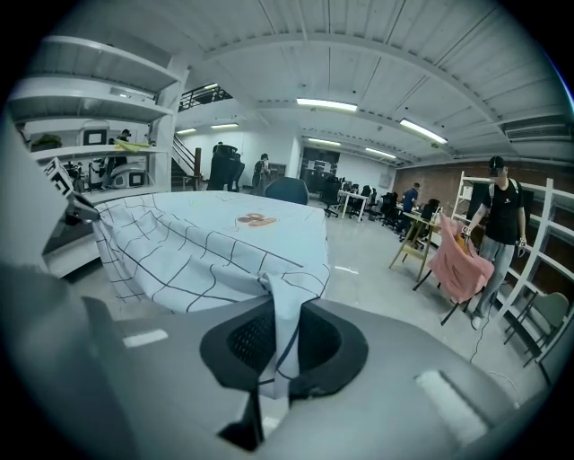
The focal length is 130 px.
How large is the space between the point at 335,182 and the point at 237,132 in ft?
12.363

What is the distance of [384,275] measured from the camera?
55.00 inches

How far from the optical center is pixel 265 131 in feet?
12.921

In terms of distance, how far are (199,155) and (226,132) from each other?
1.413 metres

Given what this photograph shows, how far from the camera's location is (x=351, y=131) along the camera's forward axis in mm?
3575

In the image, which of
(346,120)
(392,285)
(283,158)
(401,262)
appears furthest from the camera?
(283,158)

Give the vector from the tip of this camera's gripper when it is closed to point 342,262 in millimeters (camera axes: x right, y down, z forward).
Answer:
(634, 381, 1450)

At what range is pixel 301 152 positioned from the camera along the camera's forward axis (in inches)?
182.12

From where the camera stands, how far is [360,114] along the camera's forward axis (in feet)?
7.865

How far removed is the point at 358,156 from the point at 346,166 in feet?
1.977

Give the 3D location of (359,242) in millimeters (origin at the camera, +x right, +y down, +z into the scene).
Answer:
(1217, 266, 2239)

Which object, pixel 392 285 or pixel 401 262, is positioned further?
pixel 401 262

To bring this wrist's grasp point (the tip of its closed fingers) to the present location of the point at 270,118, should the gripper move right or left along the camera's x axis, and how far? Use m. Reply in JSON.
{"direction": "left", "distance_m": 0.656}

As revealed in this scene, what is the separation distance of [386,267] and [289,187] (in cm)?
162.7

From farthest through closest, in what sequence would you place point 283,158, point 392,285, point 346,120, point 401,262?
point 283,158 → point 346,120 → point 401,262 → point 392,285

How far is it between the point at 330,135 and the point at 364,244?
403.2 centimetres

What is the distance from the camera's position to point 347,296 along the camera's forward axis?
1.037 m

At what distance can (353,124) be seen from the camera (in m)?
3.072

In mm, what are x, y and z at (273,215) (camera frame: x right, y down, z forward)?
(-65, -44, 494)

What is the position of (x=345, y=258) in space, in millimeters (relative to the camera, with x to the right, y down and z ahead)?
(719, 406, 1666)

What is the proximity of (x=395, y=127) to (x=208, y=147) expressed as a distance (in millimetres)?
5943

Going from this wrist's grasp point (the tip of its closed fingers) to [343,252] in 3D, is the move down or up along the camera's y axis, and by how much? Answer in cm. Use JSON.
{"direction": "down", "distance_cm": 29.9}

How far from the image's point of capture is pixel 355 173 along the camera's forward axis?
179.71 inches

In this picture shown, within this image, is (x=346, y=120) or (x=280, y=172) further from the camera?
(x=280, y=172)

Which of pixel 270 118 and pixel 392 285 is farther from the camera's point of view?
pixel 270 118

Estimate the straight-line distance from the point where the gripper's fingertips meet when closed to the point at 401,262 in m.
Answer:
2.416

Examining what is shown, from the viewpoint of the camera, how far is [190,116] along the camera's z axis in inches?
127.24
